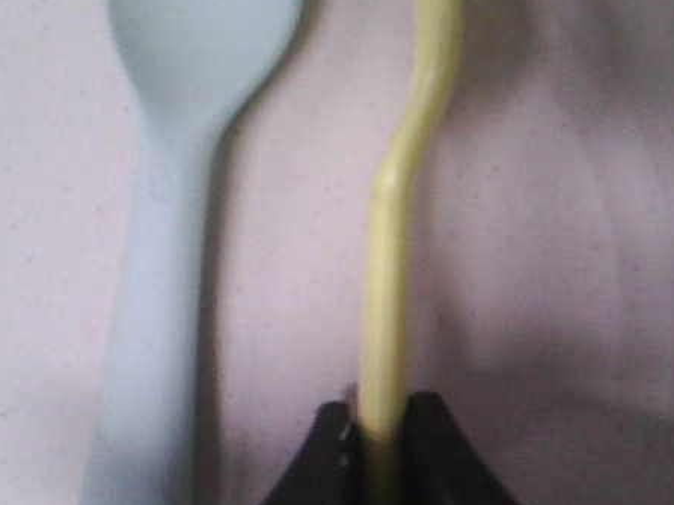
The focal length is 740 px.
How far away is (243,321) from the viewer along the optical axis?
0.120 metres

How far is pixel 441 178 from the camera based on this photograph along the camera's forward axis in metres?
0.117

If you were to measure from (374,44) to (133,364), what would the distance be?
6.3 centimetres

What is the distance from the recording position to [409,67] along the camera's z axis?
0.382 ft

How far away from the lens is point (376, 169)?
117 millimetres

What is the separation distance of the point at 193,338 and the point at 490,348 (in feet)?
0.155

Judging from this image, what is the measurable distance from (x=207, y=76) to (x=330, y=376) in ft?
0.166

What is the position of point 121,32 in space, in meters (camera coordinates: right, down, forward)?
(-0.034, -0.035, 0.121)

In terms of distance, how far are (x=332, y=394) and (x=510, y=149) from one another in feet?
0.157

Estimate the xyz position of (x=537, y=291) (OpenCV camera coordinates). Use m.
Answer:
(0.032, 0.006, 0.117)

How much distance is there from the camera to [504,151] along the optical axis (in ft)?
0.381

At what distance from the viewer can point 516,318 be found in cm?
11.8

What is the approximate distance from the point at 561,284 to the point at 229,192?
55 millimetres

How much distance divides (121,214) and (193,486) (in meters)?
0.045

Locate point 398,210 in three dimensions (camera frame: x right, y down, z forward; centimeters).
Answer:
(0.9, -0.6, 11.2)

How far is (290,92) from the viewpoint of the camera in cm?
11.9

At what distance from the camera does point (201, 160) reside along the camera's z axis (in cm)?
11.7

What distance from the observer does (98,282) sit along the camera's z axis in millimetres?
125
